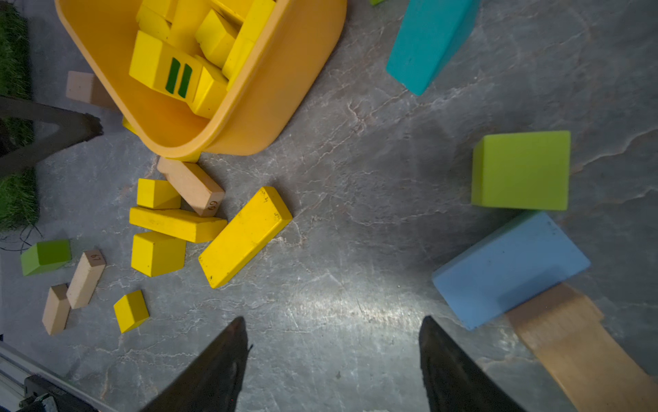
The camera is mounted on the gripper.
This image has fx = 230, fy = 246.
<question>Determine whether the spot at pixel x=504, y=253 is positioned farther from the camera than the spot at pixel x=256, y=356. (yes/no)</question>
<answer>no</answer>
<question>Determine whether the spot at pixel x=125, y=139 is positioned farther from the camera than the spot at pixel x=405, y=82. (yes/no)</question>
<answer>yes</answer>
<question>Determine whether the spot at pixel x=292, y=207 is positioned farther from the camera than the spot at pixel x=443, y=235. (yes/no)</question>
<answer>yes</answer>
